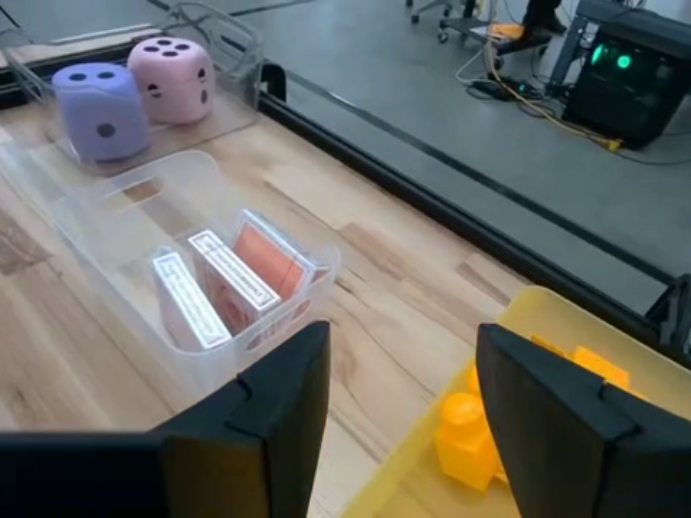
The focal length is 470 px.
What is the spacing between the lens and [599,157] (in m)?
2.435

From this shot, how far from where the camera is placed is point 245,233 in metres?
0.392

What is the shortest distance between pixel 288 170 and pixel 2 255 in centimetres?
29.4

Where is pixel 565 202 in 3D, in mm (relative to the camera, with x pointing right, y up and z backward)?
(1009, 260, -2111)

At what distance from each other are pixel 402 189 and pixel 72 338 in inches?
13.96

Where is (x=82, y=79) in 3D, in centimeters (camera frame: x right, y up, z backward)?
(-27.7, 18.9, -50.1)

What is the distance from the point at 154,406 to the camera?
13.26 inches

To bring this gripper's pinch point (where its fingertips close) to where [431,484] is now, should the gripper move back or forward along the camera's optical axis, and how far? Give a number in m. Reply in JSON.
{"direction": "forward", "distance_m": 0.204}

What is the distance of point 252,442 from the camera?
0.057 m

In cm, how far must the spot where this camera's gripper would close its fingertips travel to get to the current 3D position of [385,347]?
28.8

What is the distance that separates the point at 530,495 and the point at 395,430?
10.79 inches

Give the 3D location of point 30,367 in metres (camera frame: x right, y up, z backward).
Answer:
(-0.232, -0.080, -0.351)

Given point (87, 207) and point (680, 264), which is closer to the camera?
point (87, 207)

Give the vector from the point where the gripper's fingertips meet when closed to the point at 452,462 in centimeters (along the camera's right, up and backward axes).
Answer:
(5.6, -11.4, -19.4)

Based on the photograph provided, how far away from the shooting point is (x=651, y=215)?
2091mm

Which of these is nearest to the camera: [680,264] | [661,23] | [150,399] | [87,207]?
[150,399]

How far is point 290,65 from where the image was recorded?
293.5 centimetres

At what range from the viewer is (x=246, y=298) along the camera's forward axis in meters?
0.326

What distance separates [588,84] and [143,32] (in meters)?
2.468

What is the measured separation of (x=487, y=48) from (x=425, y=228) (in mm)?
3083

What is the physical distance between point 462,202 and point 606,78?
118.4 cm

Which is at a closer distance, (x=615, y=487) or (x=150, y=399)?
(x=615, y=487)

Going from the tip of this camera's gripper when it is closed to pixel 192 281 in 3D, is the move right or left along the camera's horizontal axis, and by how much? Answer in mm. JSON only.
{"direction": "left", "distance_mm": 121}

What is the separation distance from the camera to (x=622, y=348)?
1.097 ft

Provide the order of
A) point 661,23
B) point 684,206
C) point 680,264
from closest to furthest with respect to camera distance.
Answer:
point 680,264
point 684,206
point 661,23

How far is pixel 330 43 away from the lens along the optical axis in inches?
128.27

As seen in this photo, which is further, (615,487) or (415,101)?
(415,101)
